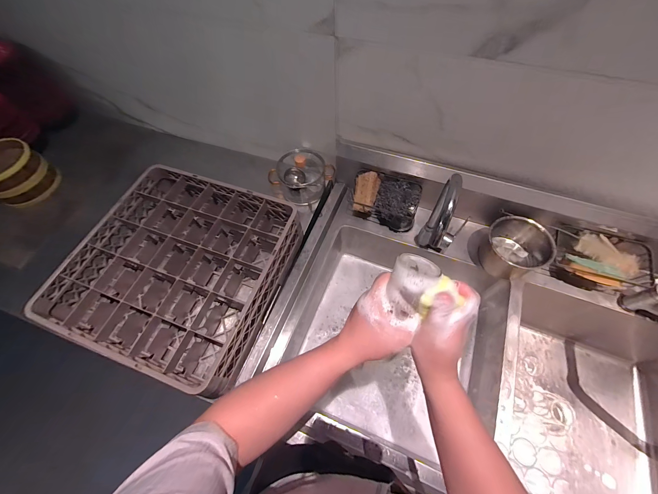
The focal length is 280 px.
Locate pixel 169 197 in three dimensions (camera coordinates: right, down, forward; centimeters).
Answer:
(-48.6, -14.9, 84.5)

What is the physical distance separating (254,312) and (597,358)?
3.845ft

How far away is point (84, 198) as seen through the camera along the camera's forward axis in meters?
1.069

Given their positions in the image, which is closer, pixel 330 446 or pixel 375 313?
pixel 375 313

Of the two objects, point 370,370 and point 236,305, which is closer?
point 236,305

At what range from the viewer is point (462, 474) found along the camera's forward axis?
312 millimetres

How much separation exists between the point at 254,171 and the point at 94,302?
0.723m

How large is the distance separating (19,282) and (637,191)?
72.75 inches

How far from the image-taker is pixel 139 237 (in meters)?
0.778

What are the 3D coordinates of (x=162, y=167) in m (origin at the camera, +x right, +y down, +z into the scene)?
(-0.508, -0.242, 0.847)

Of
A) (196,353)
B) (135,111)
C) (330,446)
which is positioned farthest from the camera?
(135,111)

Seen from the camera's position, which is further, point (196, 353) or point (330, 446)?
point (196, 353)

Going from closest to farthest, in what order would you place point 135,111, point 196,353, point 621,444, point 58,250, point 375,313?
point 375,313 → point 196,353 → point 621,444 → point 58,250 → point 135,111

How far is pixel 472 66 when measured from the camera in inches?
22.56

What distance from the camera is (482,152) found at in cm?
72.8

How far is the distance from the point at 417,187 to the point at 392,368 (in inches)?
21.93

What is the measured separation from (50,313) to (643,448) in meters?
1.726

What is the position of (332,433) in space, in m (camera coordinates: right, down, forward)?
(0.008, 0.413, 0.612)

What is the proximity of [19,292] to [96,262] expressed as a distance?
0.422m

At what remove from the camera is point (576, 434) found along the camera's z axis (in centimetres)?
85.7

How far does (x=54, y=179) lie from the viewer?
3.510 ft

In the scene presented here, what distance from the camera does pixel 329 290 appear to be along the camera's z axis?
3.260 feet

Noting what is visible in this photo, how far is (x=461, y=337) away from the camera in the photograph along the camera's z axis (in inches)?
14.01
